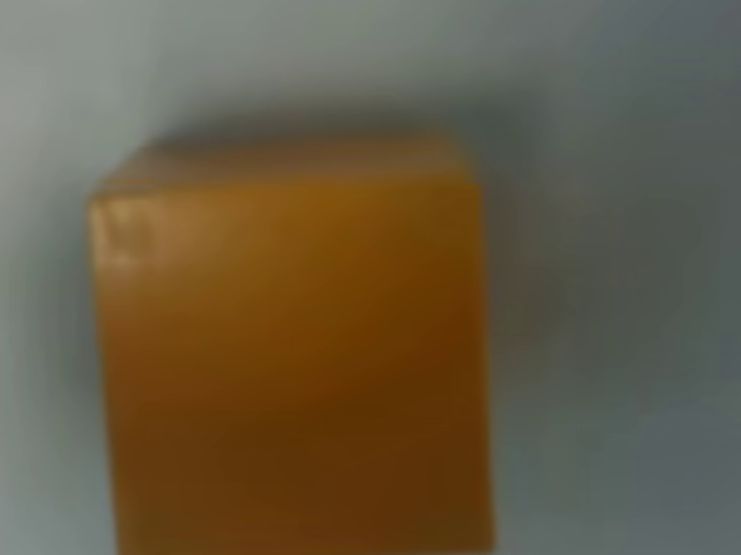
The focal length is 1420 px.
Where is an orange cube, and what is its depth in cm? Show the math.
Pixel: (294, 353)
Opposite edges: (104, 362), (486, 339)
Size in pixels = √((486 - 104)² + (362 - 339)²) = 383 px
Physical size ≈ 3.8 cm
Depth = focal length × physical size / size in pixels = 1420 × 3.8 / 383 = 14.1 cm
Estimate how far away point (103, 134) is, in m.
0.169
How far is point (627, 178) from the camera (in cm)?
17.2
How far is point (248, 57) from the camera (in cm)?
16.8
